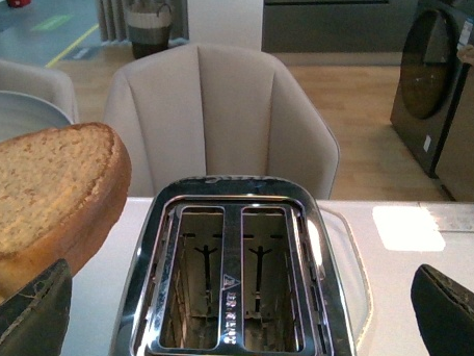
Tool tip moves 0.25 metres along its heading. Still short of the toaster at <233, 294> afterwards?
no
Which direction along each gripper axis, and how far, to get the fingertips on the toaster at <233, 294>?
0.010 metres to the right, 0.137 metres down, 0.132 metres forward
